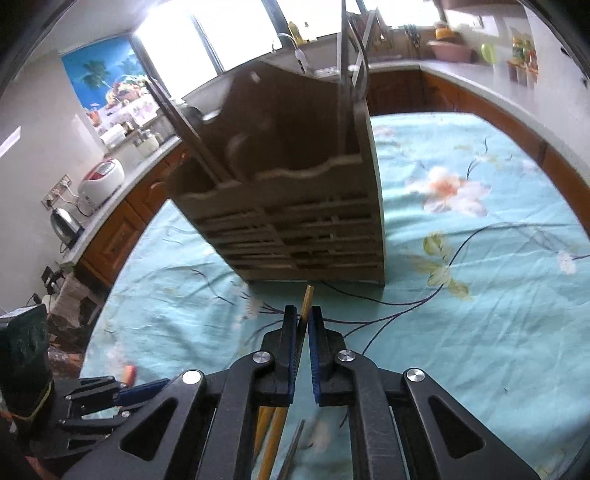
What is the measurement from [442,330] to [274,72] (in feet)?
0.73

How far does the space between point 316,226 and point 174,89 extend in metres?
2.55

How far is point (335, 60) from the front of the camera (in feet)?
3.93

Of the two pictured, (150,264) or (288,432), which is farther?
(150,264)

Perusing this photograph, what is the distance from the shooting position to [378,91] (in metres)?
0.92

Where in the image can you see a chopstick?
(306, 295)

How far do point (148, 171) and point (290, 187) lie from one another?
122.5cm

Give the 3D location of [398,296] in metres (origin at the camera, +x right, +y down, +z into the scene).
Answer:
(0.080, 0.035, 0.170)

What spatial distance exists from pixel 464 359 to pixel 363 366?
116 mm

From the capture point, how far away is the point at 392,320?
159 mm

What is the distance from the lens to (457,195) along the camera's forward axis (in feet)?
0.69

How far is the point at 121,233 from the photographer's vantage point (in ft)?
2.73

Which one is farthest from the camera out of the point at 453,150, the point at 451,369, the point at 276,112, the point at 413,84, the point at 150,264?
the point at 413,84

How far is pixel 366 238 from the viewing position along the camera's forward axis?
5.65 inches

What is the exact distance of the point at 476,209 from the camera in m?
0.19

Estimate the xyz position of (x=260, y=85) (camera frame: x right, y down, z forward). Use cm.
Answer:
(-2.9, -12.2, 13.1)

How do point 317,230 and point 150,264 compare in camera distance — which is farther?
point 150,264

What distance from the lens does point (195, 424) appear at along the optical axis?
43 millimetres
